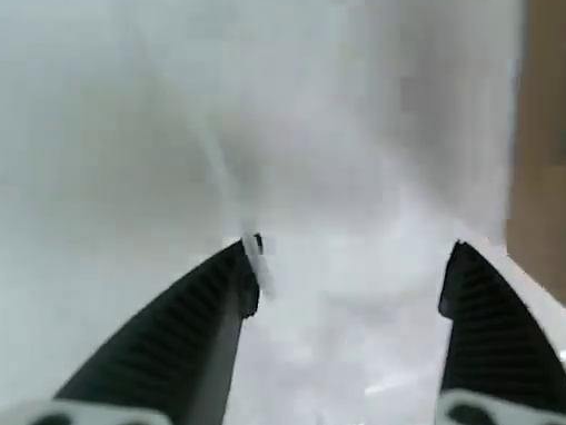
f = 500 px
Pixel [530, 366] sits 90 millimetres from the camera.
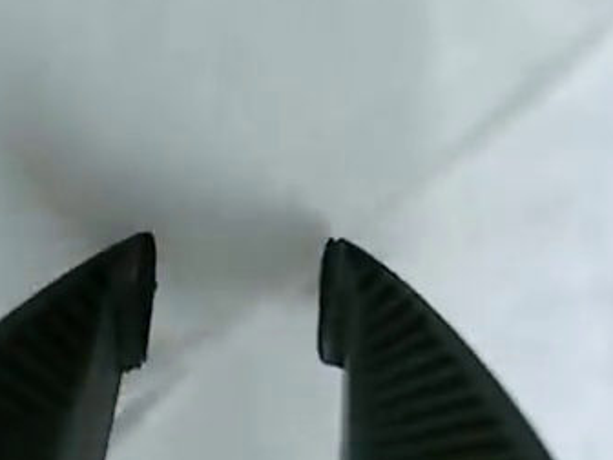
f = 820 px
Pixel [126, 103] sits 128 millimetres from the camera.
